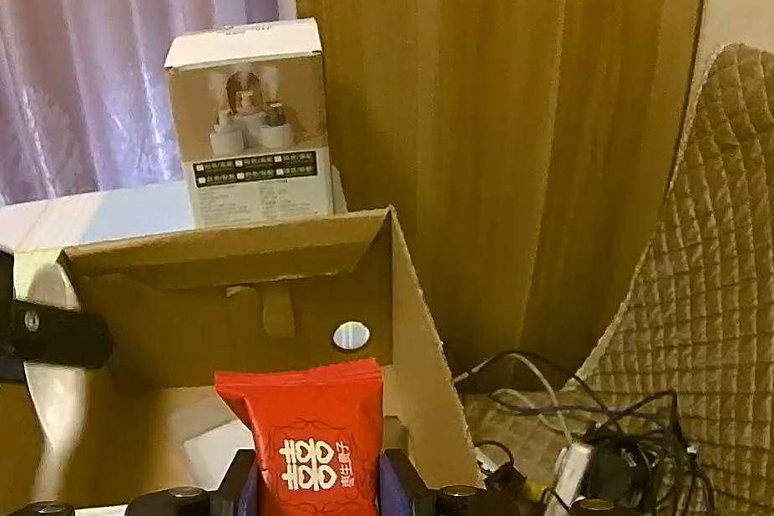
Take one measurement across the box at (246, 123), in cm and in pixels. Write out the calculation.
Real size ≈ 12.4 cm
Edge pixels: (174, 130), (325, 116)
Apparent size = √((325 - 174)² + (130 - 116)²) = 152 px
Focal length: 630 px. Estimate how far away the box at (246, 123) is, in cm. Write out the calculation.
Distance = focal length · real size / apparent size = 630 · 12.4 / 152 = 51.4 cm
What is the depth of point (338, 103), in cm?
63.2
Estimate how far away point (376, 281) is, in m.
0.38
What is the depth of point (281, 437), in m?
0.13
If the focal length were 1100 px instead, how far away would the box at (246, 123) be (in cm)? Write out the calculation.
Distance = focal length · real size / apparent size = 1100 · 12.4 / 152 = 89.7 cm
